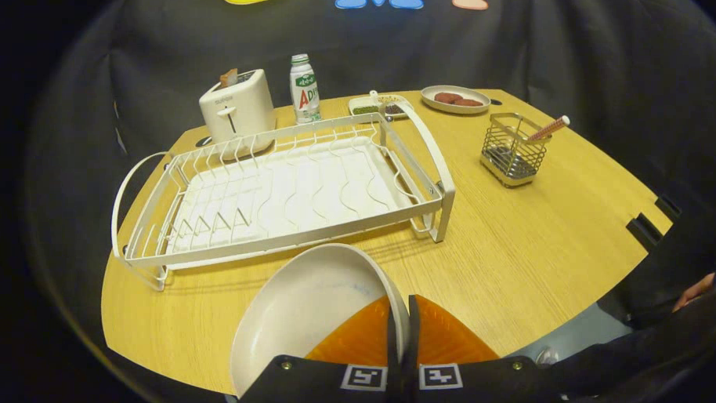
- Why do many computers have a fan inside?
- The fan moves air over the hot parts to keep them from overheating.
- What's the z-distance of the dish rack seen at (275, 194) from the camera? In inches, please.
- Approximately 15.4 in.
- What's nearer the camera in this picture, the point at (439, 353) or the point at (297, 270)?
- Looks like the point at (439, 353).
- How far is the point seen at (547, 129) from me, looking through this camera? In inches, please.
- It's about 9.6 in away.
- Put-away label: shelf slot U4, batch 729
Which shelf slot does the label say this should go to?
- The label says it should go to shelf slot U4.
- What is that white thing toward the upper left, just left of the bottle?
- It looks like a white toaster with a piece of bread sticking out of the top.
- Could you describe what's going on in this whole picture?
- A gripper with orange fingers is holding a white dish at the near edge of a yellowish table. A large white dish rack stands in front of it, with a toaster, a bottle, plates of food and a small wire caddy around it. Dark fabric hangs behind the table.
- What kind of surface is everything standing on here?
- Everything is standing on a yellowish table with a wood-grain look.
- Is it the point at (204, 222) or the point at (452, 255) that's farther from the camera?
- Looks like the point at (204, 222).
